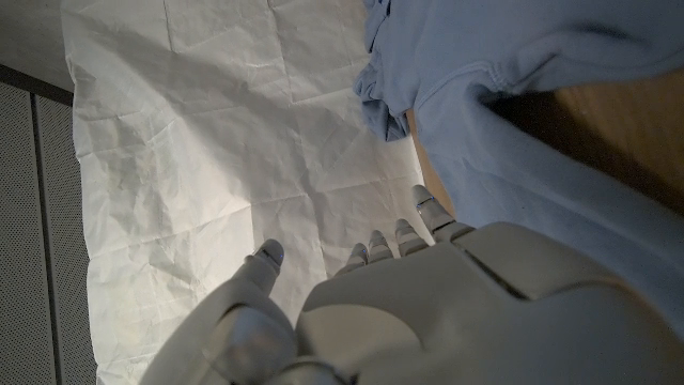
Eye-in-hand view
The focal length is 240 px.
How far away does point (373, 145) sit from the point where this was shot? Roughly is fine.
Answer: 22 inches.
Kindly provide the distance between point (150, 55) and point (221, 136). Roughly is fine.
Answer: 14 inches.
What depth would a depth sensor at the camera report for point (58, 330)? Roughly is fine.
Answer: 40 inches.
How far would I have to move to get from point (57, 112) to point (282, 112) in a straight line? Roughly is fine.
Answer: 56 inches.
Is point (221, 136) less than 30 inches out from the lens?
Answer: Yes.
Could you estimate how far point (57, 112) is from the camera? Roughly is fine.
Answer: 47 inches.
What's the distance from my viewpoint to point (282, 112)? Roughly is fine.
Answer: 23 inches.
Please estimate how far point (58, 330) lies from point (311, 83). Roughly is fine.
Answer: 57 inches.
